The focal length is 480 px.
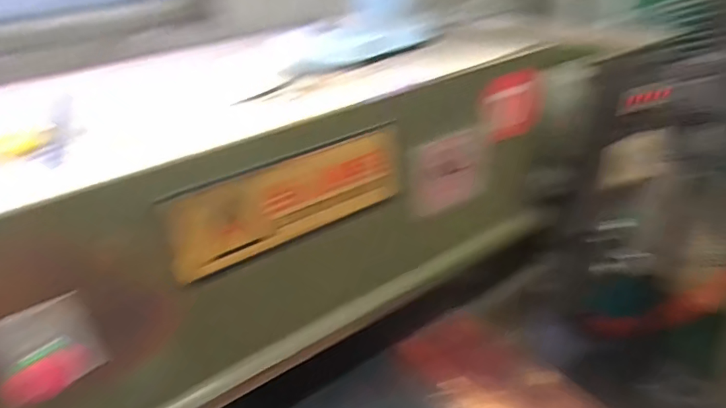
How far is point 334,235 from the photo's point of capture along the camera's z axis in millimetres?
609

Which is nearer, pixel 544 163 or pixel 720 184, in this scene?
pixel 544 163

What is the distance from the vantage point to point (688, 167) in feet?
3.68

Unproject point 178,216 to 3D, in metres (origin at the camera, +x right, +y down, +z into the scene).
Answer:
(-0.184, 0.012, 0.479)

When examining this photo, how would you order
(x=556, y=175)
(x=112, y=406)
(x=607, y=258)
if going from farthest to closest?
(x=607, y=258) → (x=556, y=175) → (x=112, y=406)

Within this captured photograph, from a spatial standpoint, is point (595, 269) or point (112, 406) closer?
point (112, 406)

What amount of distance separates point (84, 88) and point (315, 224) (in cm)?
39.9

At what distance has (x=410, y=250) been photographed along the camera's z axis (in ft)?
2.26

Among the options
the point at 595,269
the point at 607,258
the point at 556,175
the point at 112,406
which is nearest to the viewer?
the point at 112,406

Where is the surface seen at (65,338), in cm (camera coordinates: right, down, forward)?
(-27.9, 12.6, 44.8)

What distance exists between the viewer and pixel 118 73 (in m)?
0.76

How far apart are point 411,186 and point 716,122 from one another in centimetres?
84.3

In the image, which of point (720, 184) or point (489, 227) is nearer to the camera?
point (489, 227)

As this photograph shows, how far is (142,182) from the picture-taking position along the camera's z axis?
438mm

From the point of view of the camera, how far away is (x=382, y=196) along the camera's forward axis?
0.63 m

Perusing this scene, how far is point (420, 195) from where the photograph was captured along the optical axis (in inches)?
26.29

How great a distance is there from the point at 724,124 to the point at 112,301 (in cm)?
123.0

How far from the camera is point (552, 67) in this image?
712mm

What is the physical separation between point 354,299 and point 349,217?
4.77 inches

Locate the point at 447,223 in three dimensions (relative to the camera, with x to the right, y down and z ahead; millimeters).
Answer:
(125, 29, 709)

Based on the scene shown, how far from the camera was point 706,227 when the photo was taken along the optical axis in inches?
48.51

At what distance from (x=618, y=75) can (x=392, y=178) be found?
42.9 cm

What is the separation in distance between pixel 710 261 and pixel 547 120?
2.897 feet
